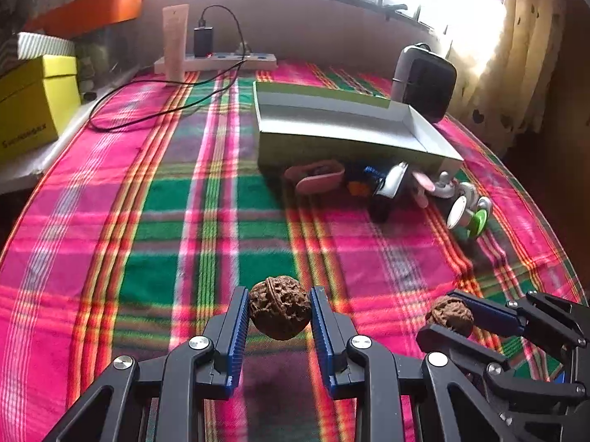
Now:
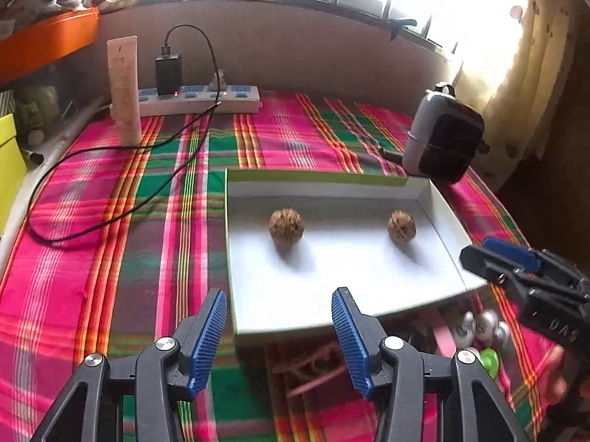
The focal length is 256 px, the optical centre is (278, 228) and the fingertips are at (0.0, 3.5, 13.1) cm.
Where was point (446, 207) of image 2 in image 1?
[423, 120]
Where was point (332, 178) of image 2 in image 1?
[331, 94]
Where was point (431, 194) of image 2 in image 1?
[411, 115]
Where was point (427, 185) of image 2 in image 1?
[408, 109]
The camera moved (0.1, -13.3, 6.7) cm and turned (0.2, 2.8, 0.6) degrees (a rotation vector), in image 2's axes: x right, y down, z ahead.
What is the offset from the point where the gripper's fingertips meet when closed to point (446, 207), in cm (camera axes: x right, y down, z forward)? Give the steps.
Match in image 1: (423, 120)
Lens distortion: too large to triangulate
Depth by eye: about 24.5 cm
Right of the camera: about 19.0 cm
Down from the camera: about -2.5 cm
Offset = (right, down, depth) - fingertips = (19.0, -2.5, 24.5) - (0.0, 3.5, 13.1) = (19.0, -6.0, 11.4) cm
Would closing now pinch that exact spot? no
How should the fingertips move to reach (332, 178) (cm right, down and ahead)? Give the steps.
Match in image 1: (331, 94)
Lens distortion: too large to triangulate
Depth by eye: about 24.7 cm
Right of the camera: about 5.3 cm
Down from the camera: about -5.0 cm
Offset = (right, down, depth) - fingertips = (5.3, -5.0, 24.7) - (0.0, 3.5, 13.1) = (5.3, -8.5, 11.6) cm
Would closing now pinch that exact spot? no
